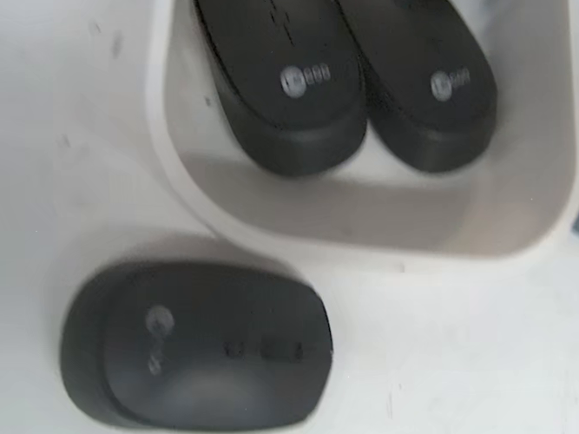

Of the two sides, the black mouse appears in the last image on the left.
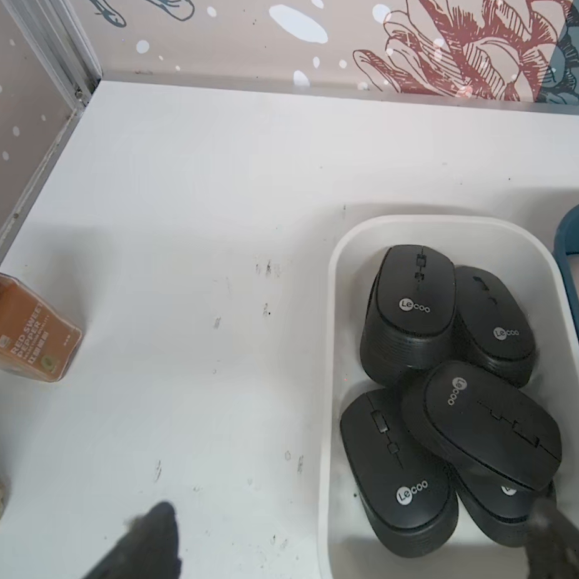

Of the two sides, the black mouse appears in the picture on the right.
